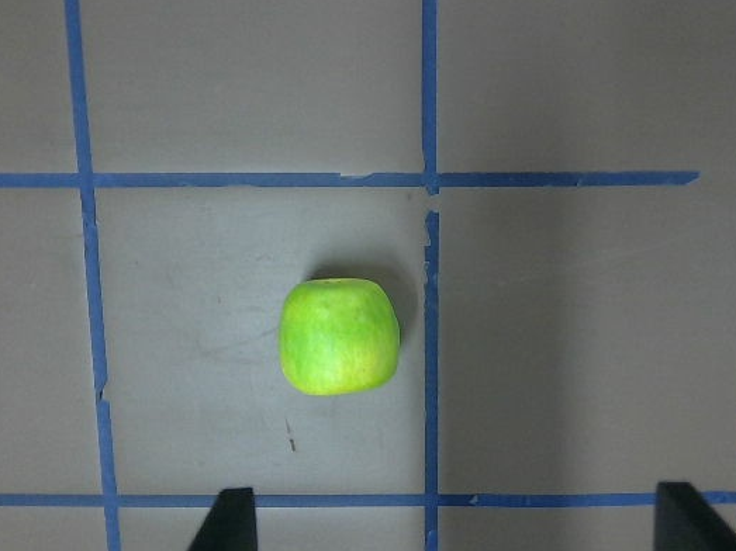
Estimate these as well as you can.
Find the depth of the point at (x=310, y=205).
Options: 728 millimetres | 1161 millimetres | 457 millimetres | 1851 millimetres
457 millimetres
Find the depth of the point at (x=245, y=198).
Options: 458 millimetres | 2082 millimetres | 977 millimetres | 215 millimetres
458 millimetres
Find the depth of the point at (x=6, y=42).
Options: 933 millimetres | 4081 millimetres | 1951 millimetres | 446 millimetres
446 millimetres
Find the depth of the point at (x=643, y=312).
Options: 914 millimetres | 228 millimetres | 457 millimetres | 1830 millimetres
457 millimetres
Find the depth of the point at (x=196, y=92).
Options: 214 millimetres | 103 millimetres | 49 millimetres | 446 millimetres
446 millimetres
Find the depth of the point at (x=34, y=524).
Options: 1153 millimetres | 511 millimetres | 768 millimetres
511 millimetres
